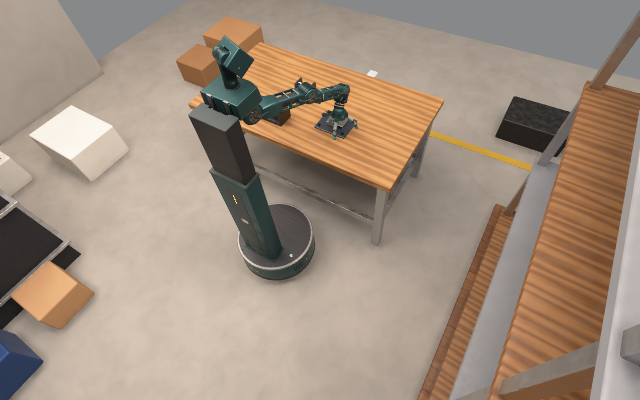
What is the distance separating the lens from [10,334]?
7.642 ft

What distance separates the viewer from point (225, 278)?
100.48 inches

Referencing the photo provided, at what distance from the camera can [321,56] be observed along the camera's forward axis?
4027mm

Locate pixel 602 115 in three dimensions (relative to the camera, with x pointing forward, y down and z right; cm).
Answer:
(158.2, -37.9, 126.6)

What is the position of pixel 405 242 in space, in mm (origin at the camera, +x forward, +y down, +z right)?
(2628, 316, 637)

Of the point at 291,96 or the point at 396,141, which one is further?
the point at 396,141

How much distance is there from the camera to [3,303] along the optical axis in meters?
2.337

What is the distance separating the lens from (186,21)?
4.655m

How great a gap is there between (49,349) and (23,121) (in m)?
2.501

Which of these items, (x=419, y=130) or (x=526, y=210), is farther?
(x=419, y=130)

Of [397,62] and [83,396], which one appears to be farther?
[397,62]

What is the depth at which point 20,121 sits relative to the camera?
356.7cm

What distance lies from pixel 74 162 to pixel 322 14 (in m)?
3.349

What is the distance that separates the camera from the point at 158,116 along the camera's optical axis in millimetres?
3608

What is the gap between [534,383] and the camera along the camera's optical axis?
0.803 metres

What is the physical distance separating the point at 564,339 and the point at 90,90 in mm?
4661

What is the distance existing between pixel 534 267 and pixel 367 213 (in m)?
1.635

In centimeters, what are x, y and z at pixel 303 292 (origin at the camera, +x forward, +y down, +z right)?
(245.7, 64.4, -11.5)

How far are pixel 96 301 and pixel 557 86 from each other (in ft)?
14.654

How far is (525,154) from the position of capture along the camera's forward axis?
3.034m

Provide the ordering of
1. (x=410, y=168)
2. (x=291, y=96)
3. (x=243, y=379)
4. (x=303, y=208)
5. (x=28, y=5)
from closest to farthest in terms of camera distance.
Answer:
1. (x=291, y=96)
2. (x=243, y=379)
3. (x=410, y=168)
4. (x=303, y=208)
5. (x=28, y=5)

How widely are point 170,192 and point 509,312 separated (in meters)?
2.642

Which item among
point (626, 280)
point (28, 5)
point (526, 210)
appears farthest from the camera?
point (28, 5)
